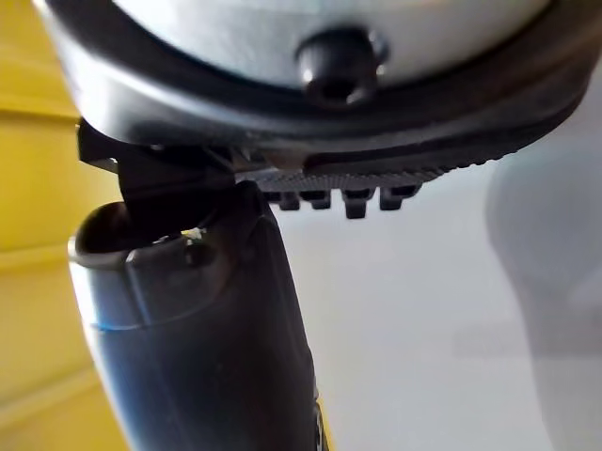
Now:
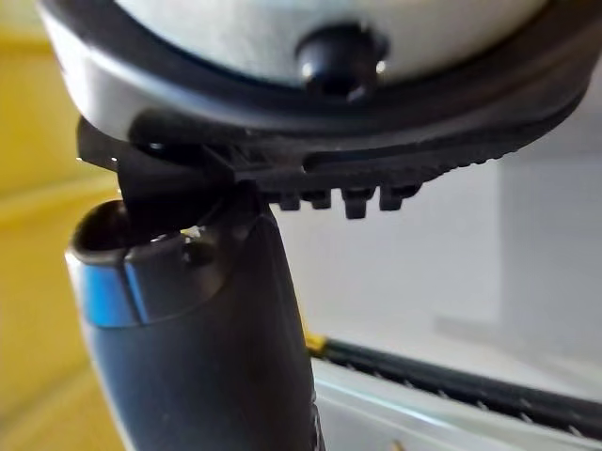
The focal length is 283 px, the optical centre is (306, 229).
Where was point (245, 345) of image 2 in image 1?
on the gripper
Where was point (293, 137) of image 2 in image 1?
on the gripper
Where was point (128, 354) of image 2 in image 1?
moved
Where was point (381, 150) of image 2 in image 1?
on the gripper
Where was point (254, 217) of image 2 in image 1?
on the gripper
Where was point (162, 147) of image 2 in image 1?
on the gripper
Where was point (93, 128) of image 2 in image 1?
on the gripper
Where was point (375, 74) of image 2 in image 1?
on the gripper
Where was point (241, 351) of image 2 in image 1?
on the gripper
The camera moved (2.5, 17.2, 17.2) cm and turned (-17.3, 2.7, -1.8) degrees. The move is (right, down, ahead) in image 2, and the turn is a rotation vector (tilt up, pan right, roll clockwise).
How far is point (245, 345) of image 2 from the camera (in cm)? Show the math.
In image 1: it moves with the camera, so can't triangulate
Depth: about 6.3 cm
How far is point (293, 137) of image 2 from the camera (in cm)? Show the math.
In image 1: it moves with the camera, so can't triangulate
Depth: about 5.6 cm
